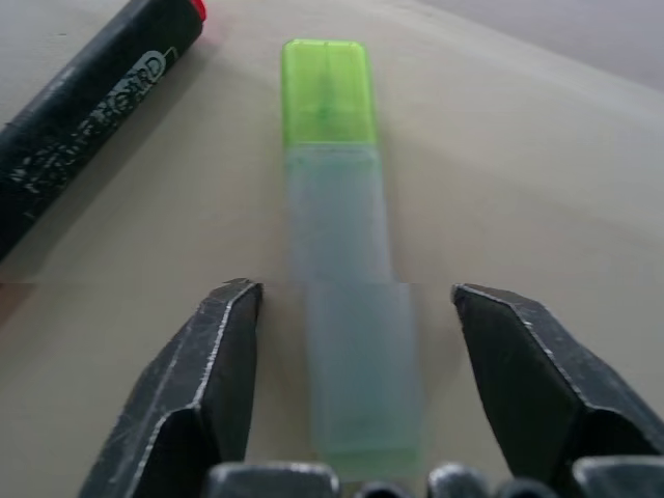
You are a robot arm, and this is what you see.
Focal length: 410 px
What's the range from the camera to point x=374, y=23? Around 5.8 inches.
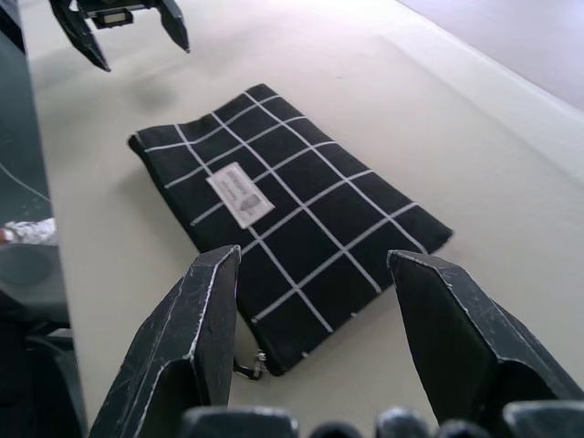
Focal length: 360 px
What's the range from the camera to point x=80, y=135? Around 13.0 inches.
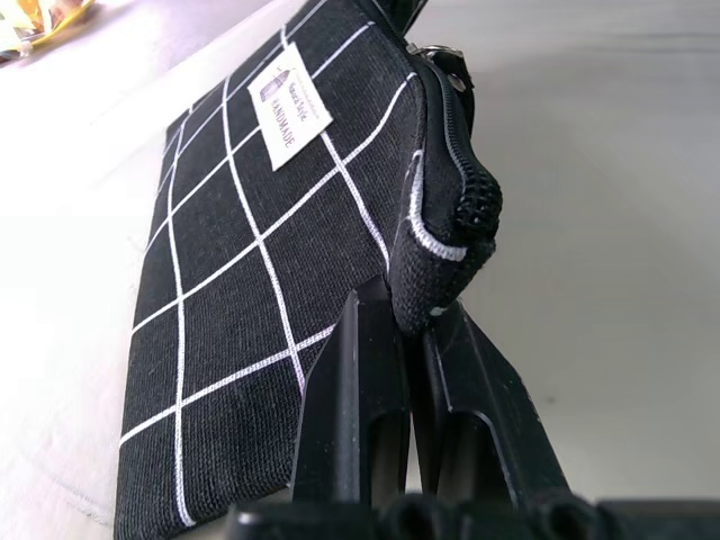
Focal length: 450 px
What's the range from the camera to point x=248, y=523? Around 1.8 inches.
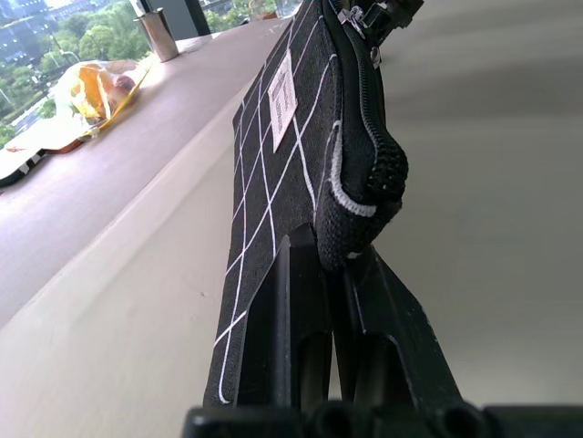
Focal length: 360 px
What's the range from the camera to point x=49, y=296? Around 9.1 inches.
